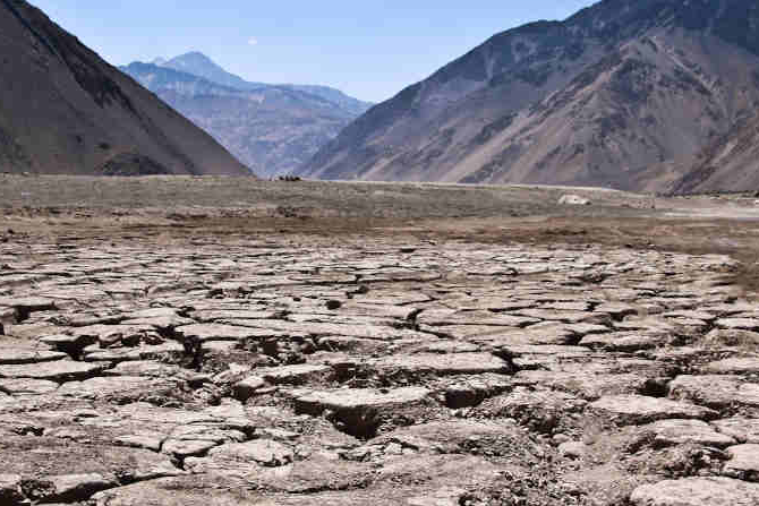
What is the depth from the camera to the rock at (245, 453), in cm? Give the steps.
Opposite edges: (210, 449), (292, 459)
Physical span across the line of sight ≈ 33.1 cm
Span in pixels = √((292 - 210)² + (459 - 449)²) = 83 px
Focal length ≈ 880 px
Depth = focal length × physical span / span in pixels = 880 × 33.1 / 83 = 350.9 cm
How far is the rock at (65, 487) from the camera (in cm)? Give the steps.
Opposite edges: (24, 490), (117, 482)
Physical span across the line of sight ≈ 33.0 cm
Span in pixels = √((117 - 24)² + (490 - 482)²) = 93 px
Depth = focal length × physical span / span in pixels = 880 × 33.0 / 93 = 312.3 cm
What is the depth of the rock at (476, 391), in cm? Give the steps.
Opposite edges: (441, 400), (513, 382)
Physical span across the line of sight ≈ 36.9 cm
Span in pixels = √((513 - 441)² + (400 - 382)²) = 74 px
Depth = focal length × physical span / span in pixels = 880 × 36.9 / 74 = 438.8 cm
